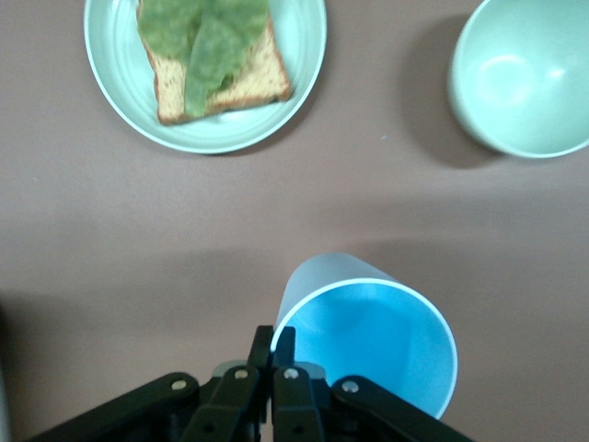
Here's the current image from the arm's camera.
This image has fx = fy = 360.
* **less depth (the pale green bowl vs pixel x=419, y=364):** pixel x=419, y=364
* **pixel x=394, y=328 camera range:** 198 millimeters
* **depth to pixel x=521, y=241:** 333 millimeters
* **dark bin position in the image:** not in this picture
* **plate pixel:** x=304, y=55
